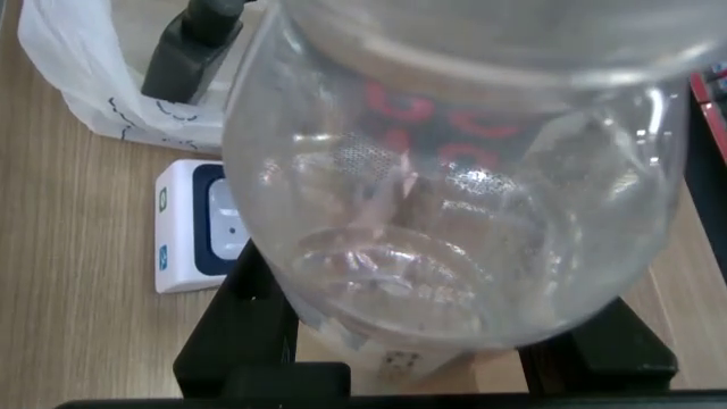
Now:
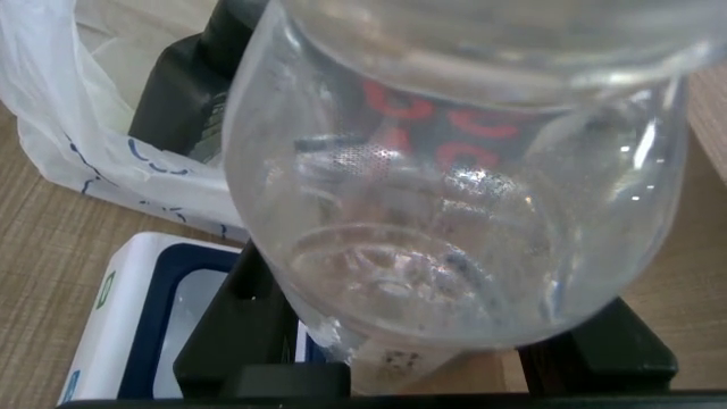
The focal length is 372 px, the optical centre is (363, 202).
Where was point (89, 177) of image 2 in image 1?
[123, 127]
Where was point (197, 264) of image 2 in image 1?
[216, 176]
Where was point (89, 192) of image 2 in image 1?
[126, 138]
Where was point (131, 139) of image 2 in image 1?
[157, 100]
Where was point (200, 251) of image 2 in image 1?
[218, 168]
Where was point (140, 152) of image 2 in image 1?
[165, 109]
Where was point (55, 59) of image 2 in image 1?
[114, 65]
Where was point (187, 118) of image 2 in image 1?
[187, 77]
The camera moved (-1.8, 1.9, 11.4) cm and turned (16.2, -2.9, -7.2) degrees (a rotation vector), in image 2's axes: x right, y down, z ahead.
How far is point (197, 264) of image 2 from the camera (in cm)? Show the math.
Same point in image 1: (216, 176)
Lens distortion: small
Without the rotation = (216, 176) rotated by (-16.2, 2.9, 7.2) degrees = (233, 264)
Disparity in x = 233 - 197 = 36 px
Pixels from centre = 233 - 363 = -130 px
Depth = (focal length * move right - pixels from centre * move ahead) / disparity = (372 * (-1.8) - (-130) * 11.4) / 36 = (-669.6 - (-1482)) / 36 = 812.4 / 36 = 22.6 cm
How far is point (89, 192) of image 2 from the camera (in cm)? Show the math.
Same point in image 1: (126, 138)
Lens distortion: small
Without the rotation = (126, 138) rotated by (-16.2, 2.9, 7.2) degrees = (159, 217)
Disparity in x = 159 - 89 = 70 px
Pixels from centre = 159 - 363 = -204 px
Depth = (focal length * move right - pixels from centre * move ahead) / disparity = (372 * (-1.8) - (-204) * 11.4) / 70 = (-669.6 - (-2325.6)) / 70 = 1656 / 70 = 23.7 cm
